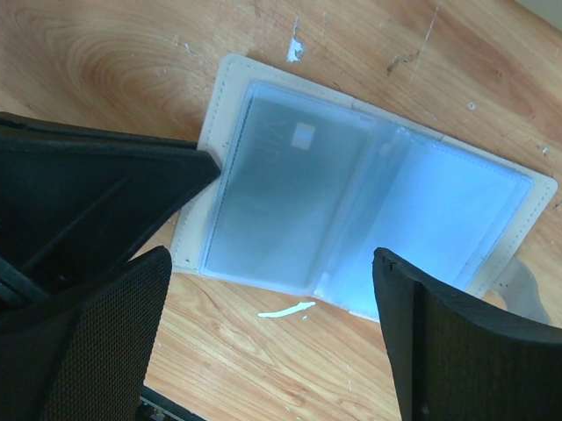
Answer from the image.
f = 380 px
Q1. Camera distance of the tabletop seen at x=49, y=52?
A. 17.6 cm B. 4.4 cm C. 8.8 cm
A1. A

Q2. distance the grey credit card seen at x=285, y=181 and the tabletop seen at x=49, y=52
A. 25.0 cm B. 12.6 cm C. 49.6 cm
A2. B

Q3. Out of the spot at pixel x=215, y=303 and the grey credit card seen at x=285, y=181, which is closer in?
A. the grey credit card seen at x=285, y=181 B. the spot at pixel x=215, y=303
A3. A

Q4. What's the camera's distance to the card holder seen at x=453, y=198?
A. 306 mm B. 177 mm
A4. B

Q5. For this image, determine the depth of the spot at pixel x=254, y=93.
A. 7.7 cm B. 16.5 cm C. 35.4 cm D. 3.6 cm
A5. B

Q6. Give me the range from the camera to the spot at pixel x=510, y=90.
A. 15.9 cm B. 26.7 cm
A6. A

